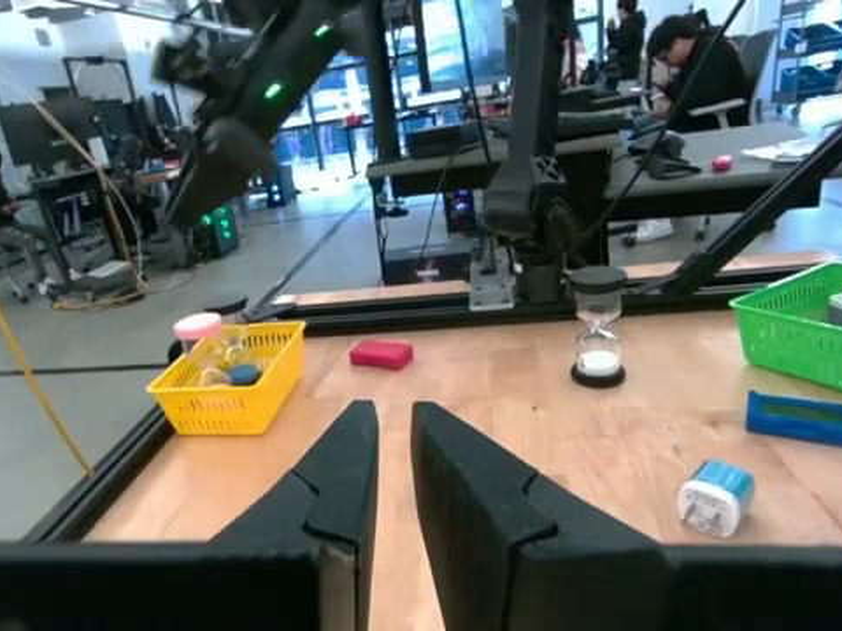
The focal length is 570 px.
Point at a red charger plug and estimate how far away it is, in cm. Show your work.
Position in the image: (378, 353)
Endpoints: (351, 352), (412, 357)
Size in the image = sqrt((412 - 351)^2 + (357 - 352)^2) = 61 px
True size ≈ 6.6 cm
Distance from the camera = focal length * true size / size in the image = 570 * 6.6 / 61 = 61.7 cm
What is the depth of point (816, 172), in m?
0.537
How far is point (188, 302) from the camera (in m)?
3.790
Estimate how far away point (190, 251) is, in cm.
460.4
